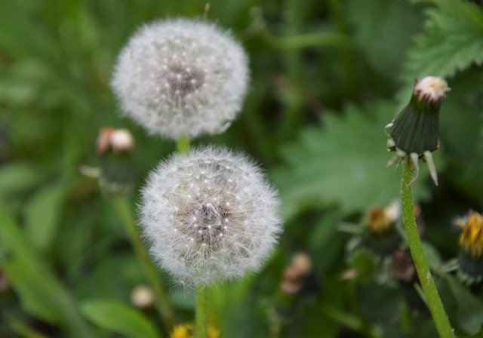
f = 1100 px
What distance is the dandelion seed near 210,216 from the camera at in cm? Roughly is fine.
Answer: 34 cm
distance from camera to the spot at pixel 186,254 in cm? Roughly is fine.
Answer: 34 cm
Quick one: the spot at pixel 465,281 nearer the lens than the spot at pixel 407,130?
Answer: no
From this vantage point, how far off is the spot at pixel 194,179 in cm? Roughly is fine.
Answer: 35 cm
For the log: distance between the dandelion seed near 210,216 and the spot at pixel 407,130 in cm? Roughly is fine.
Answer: 7 cm
